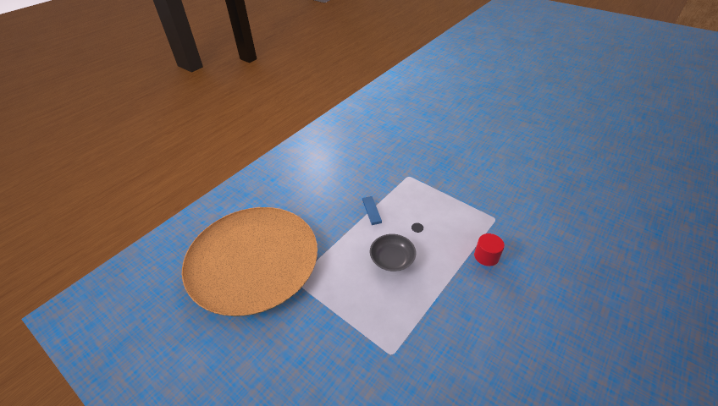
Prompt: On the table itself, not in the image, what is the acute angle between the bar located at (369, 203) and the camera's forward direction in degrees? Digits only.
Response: 13

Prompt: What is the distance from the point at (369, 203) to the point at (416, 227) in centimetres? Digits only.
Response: 11

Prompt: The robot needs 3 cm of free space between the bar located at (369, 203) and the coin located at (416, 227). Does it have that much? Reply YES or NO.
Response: YES

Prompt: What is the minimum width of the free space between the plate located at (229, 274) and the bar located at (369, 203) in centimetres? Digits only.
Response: 12

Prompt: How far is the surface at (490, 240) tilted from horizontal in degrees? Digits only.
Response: 0

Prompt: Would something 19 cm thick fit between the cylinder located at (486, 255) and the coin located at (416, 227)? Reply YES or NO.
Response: NO

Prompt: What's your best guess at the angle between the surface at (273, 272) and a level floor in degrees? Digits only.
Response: 0

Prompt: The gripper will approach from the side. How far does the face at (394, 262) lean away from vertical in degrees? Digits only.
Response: 89

